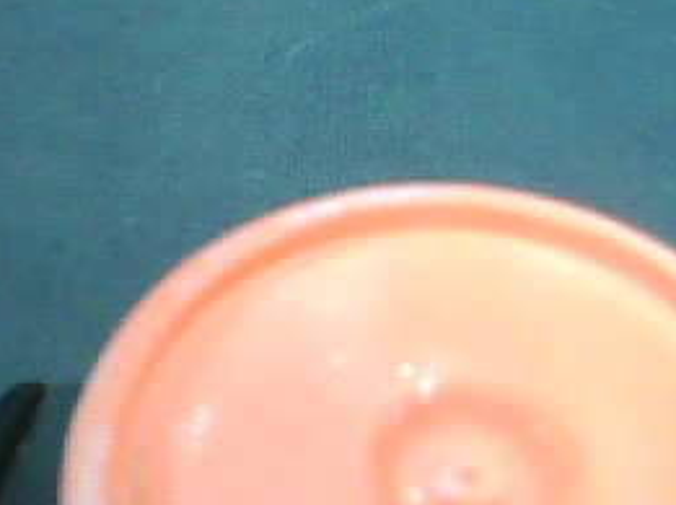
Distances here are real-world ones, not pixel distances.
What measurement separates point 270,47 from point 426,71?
60 mm

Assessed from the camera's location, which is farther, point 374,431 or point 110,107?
point 110,107

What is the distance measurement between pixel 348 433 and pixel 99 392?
1.8 cm

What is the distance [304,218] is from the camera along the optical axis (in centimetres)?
10.3

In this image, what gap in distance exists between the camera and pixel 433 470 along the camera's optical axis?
8.8cm

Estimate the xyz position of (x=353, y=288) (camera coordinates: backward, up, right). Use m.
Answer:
(-0.098, -0.003, 0.001)

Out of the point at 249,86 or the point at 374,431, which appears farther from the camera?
the point at 249,86

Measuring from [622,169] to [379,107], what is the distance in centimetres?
9.0

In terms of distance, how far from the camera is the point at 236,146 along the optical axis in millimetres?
450

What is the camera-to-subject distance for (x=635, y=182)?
1.453ft

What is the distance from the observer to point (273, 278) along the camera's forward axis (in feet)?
0.326

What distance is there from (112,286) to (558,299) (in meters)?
0.328

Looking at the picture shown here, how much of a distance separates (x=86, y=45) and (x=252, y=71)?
6.4cm

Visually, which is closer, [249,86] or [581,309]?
[581,309]

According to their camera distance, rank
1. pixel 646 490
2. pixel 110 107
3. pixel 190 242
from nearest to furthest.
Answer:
pixel 646 490, pixel 190 242, pixel 110 107

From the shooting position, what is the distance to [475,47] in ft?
1.580

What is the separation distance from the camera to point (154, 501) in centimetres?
8.7

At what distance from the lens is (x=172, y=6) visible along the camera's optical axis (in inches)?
19.44

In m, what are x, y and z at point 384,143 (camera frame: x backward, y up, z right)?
(-0.452, 0.038, 0.017)

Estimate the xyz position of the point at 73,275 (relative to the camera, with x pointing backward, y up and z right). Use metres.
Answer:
(-0.416, -0.007, -0.084)

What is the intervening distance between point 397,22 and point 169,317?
1.329 ft

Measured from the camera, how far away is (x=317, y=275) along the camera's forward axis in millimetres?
99

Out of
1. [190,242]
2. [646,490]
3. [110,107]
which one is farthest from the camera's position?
[110,107]
